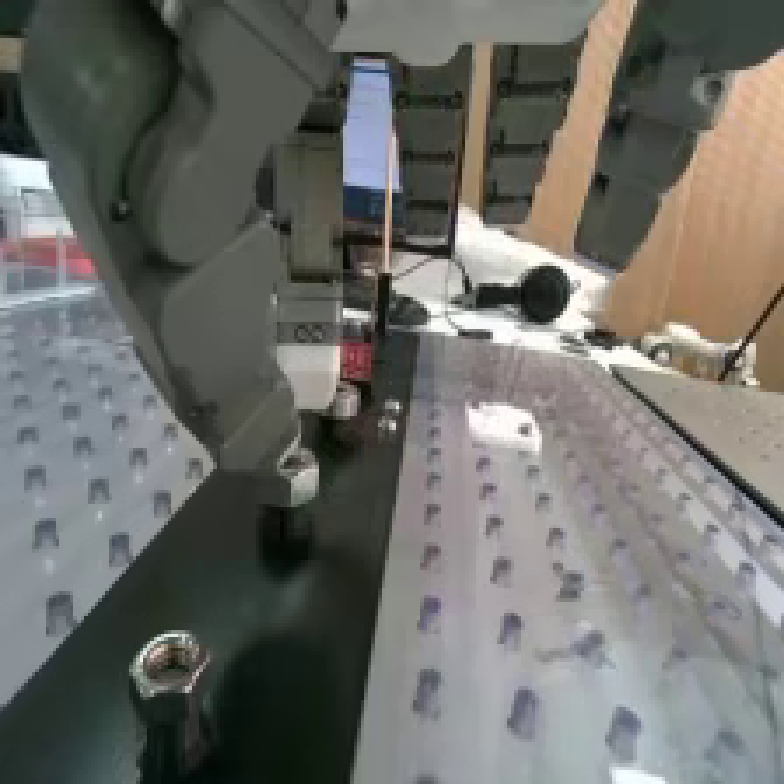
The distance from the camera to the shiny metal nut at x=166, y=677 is 8 cm.
